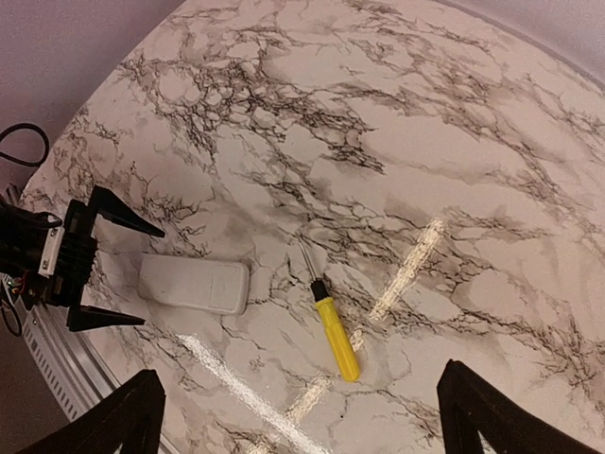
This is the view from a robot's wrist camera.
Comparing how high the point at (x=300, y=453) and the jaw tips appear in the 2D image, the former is lower.
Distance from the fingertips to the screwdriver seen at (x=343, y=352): 19.5 centimeters.
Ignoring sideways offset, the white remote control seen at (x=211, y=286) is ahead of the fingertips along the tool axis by 20.3 centimeters.
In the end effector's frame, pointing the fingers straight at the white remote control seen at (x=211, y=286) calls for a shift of 8.9 centimeters to the left and 11.5 centimeters down.
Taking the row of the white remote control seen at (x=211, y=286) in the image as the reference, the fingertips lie below it.
